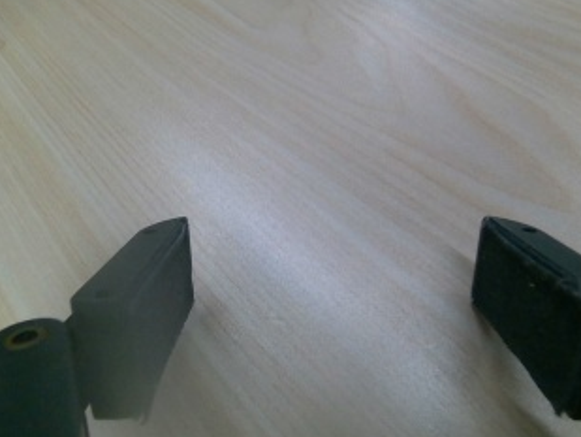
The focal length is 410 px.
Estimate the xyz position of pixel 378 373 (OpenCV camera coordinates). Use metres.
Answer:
(0.021, 0.037, 0.098)

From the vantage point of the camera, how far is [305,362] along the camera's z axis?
0.331ft

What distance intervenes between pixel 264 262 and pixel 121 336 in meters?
0.055

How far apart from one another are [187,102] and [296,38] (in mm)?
51

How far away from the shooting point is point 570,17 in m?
0.153

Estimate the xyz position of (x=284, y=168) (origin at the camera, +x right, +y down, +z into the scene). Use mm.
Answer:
(-2, -16, 130)

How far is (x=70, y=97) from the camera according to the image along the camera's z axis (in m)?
0.156

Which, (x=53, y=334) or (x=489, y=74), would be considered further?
(x=489, y=74)

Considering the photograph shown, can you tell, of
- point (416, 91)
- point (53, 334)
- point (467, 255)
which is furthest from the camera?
point (416, 91)

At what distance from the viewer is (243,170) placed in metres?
0.131

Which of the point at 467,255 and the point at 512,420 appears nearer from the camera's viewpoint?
the point at 512,420

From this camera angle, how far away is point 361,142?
0.133 meters

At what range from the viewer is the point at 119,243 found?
122 mm

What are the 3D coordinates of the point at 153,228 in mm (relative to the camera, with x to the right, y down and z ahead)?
(-30, 2, 89)

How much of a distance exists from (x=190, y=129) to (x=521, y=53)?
0.401ft

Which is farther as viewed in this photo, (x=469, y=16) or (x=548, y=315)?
(x=469, y=16)

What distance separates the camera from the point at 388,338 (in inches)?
4.02

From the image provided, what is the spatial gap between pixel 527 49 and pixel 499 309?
0.368 feet

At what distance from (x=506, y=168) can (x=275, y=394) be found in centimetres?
9.3

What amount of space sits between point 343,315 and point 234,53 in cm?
11.0

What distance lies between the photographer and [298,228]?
0.119m

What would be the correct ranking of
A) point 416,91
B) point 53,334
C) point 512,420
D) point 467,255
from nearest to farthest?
1. point 53,334
2. point 512,420
3. point 467,255
4. point 416,91

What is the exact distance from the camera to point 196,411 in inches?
3.83
